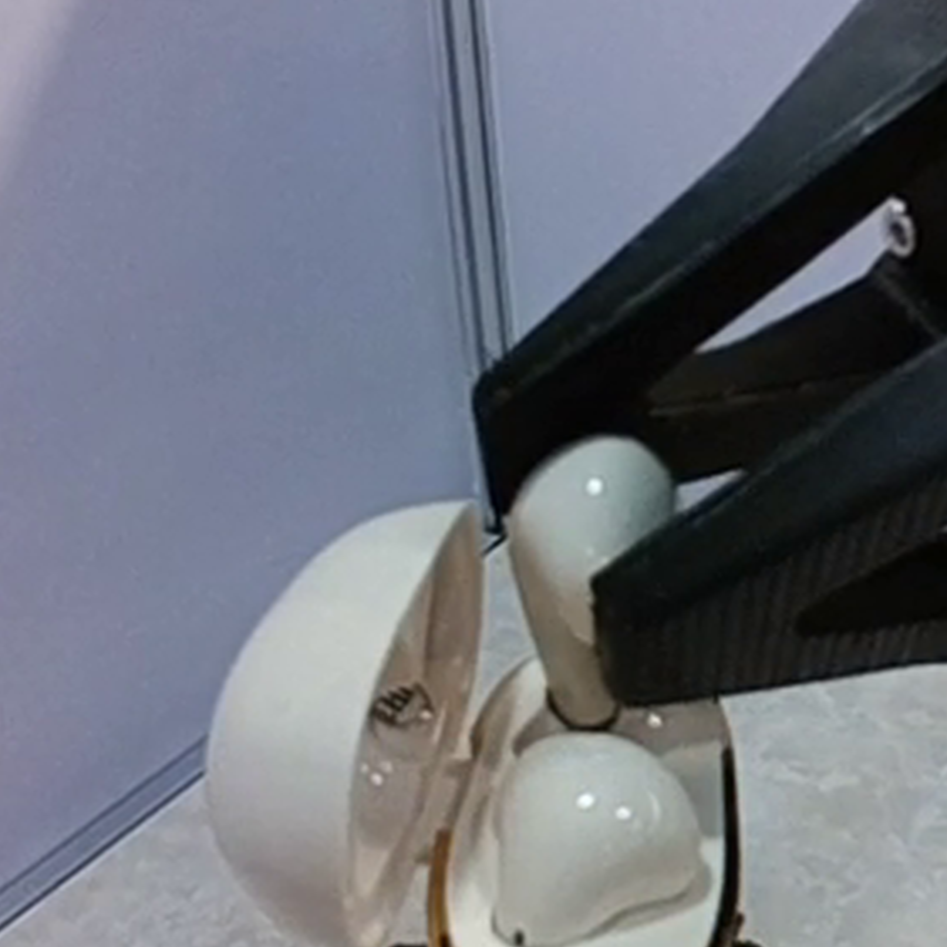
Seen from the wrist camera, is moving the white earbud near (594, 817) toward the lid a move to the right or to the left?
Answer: left
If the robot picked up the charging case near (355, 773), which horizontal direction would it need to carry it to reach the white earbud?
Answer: right
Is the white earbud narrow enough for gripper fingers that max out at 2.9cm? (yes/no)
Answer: yes
